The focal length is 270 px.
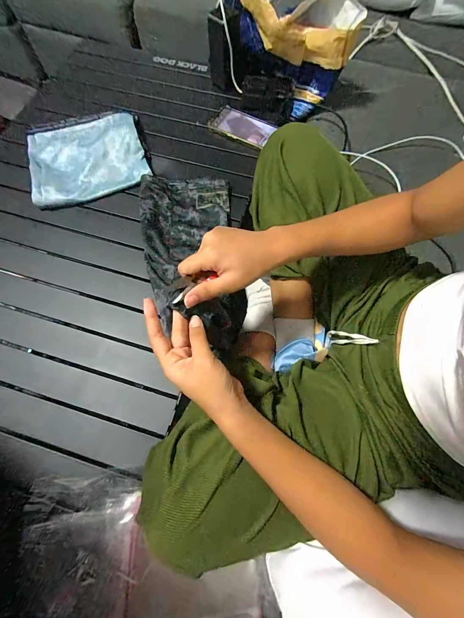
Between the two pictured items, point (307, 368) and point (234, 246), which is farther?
point (307, 368)

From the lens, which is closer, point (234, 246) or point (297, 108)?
point (234, 246)

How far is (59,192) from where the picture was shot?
530 millimetres

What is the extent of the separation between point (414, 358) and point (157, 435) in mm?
361

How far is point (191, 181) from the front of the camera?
56.0 cm

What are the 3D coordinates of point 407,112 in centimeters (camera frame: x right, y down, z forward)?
(46.3, -51.7, 70.7)

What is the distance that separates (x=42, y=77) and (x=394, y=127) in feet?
5.159

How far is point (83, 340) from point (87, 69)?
4.611ft

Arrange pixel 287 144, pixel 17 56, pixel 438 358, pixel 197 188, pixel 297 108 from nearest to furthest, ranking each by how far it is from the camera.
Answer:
pixel 438 358
pixel 287 144
pixel 197 188
pixel 297 108
pixel 17 56

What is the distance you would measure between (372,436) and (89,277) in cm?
51.6

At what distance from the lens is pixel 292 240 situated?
310 millimetres

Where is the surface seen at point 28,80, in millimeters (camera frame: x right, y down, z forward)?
(-987, -1108, 1301)

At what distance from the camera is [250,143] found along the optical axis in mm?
595

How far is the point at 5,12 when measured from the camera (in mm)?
1056

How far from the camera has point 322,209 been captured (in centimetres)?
41.2

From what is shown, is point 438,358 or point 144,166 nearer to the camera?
point 438,358

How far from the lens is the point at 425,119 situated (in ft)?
2.271

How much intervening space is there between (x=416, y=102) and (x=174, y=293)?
869 mm

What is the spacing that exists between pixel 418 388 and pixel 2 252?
698mm

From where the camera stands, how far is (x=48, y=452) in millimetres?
383

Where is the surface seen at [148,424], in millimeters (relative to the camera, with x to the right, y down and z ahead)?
(-127, 175, 407)

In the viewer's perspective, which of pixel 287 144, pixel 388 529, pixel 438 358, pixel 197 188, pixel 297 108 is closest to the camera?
pixel 388 529

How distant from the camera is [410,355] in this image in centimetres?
32.1
